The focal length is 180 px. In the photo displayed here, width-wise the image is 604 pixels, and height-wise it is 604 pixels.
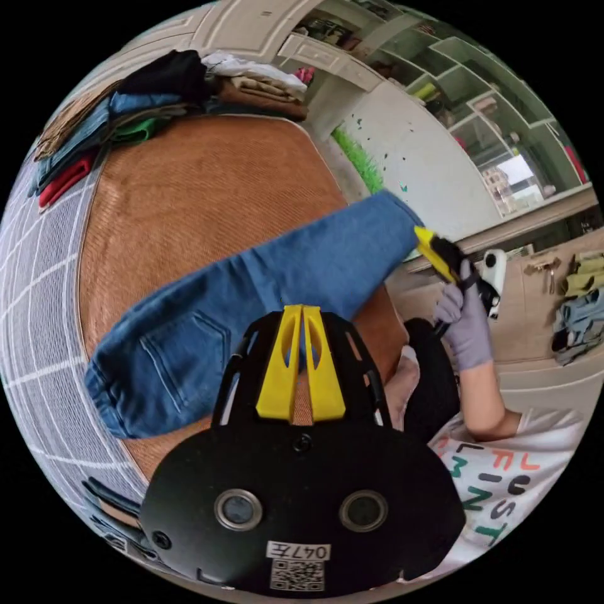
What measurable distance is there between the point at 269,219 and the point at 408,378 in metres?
0.605

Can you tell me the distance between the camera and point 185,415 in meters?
0.266

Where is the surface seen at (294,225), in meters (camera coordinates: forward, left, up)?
(0.481, 0.026, 0.238)

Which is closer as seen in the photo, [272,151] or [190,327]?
[190,327]

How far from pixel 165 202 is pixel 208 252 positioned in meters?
0.207

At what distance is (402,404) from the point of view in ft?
1.324

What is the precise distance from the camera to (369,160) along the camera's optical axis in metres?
1.439

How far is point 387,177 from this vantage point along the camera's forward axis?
1.388 m

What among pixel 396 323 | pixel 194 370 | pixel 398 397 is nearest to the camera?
pixel 194 370

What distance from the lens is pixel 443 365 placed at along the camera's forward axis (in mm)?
492

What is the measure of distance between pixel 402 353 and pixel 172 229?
759 millimetres

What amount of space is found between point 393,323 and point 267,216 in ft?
1.705

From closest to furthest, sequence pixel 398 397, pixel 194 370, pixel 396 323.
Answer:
pixel 194 370, pixel 398 397, pixel 396 323

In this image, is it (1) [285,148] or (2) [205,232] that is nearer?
(2) [205,232]

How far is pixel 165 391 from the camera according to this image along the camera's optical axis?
257 millimetres

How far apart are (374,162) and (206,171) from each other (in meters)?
1.840

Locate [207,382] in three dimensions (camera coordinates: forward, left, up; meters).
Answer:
(0.294, 0.186, -0.143)

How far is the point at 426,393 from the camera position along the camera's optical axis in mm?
444

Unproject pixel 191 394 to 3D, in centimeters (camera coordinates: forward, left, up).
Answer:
(27.7, 21.7, -16.8)

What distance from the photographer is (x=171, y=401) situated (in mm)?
259

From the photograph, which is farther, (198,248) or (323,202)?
(323,202)

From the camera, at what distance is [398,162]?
1217mm

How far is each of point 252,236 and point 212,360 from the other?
308mm
